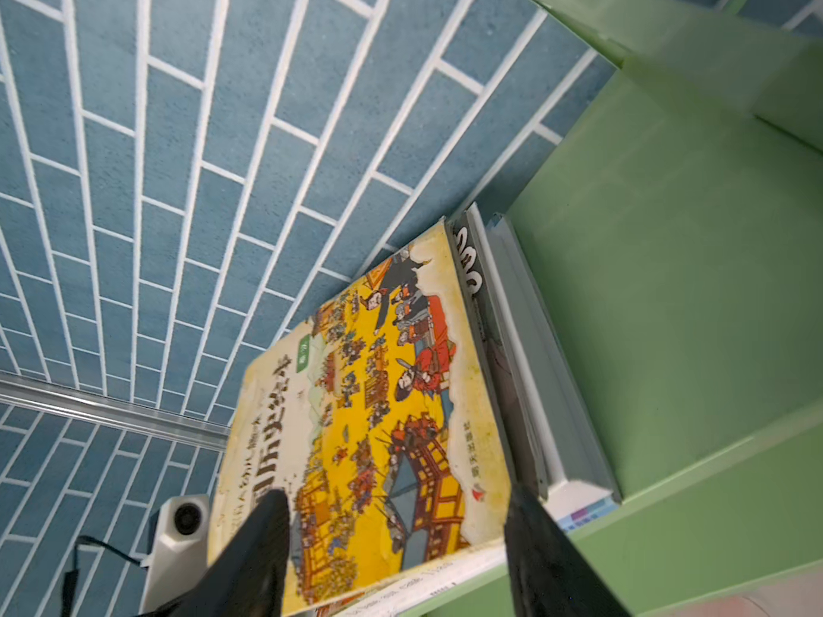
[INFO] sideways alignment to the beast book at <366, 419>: 0.013 meters to the left
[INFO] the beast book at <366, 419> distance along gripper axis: 0.117 meters
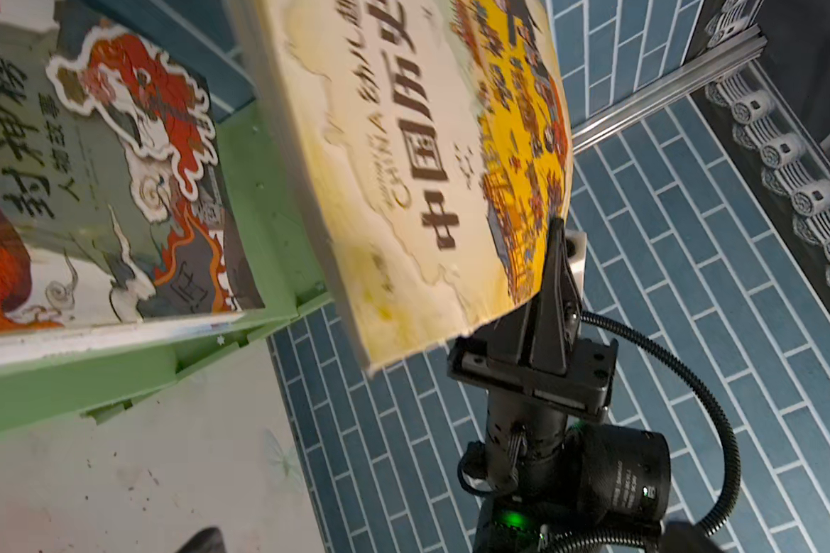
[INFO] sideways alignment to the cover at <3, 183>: 0.190 meters to the left
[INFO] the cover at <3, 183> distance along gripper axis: 0.135 meters
